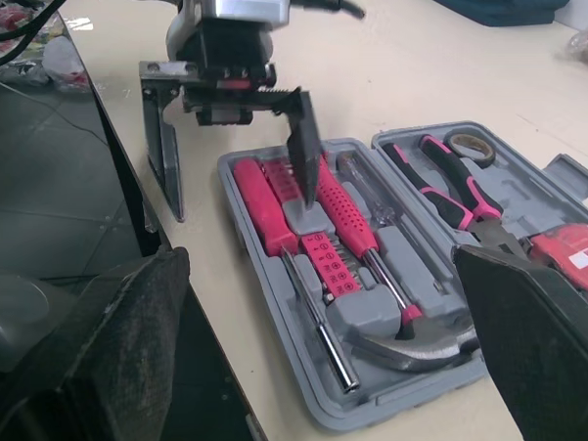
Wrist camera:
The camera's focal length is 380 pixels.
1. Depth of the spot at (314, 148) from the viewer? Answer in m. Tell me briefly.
Close to 0.240 m.
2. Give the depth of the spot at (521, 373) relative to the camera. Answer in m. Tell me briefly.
Close to 0.071 m.
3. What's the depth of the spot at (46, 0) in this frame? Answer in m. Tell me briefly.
It's roughly 0.291 m from the lens.
